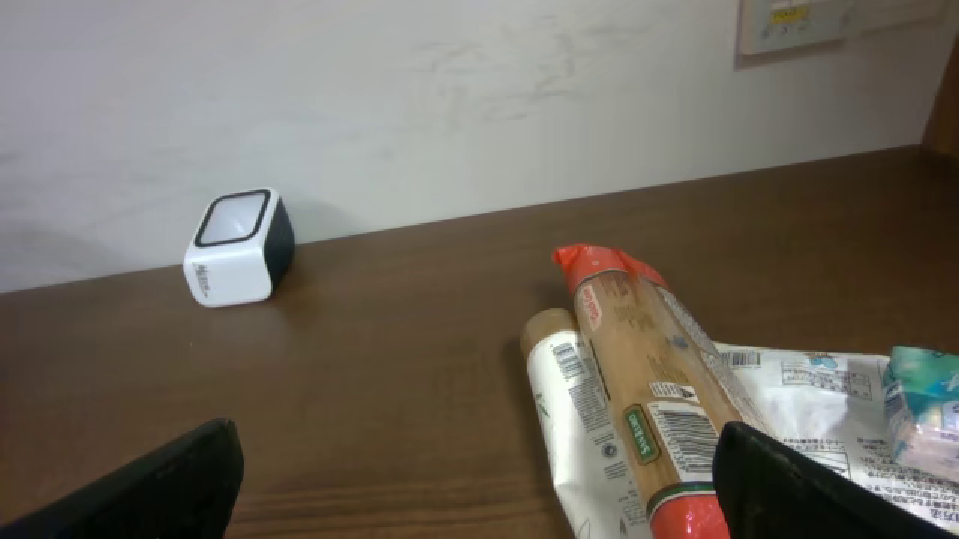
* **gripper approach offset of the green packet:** 0.116 meters
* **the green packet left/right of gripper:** right
